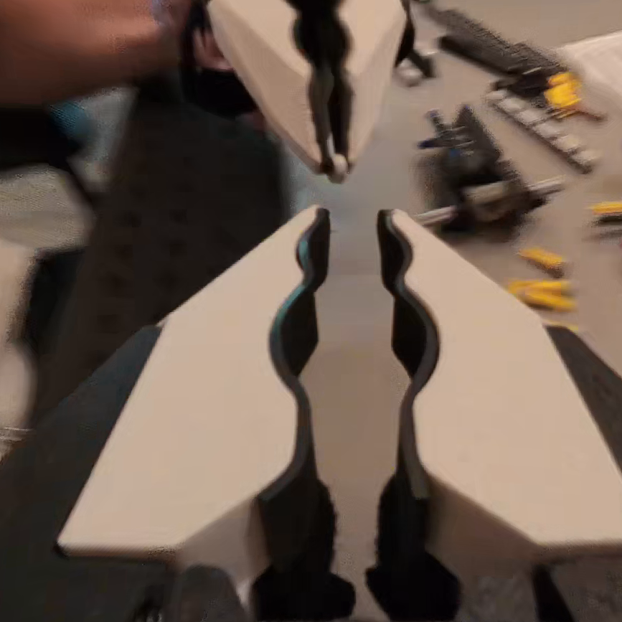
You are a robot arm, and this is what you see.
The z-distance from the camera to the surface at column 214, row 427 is 8 centimetres.
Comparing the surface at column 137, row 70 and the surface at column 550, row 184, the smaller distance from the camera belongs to the surface at column 550, row 184.
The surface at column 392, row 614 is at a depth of 18 centimetres.
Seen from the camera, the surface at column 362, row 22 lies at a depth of 17 centimetres.
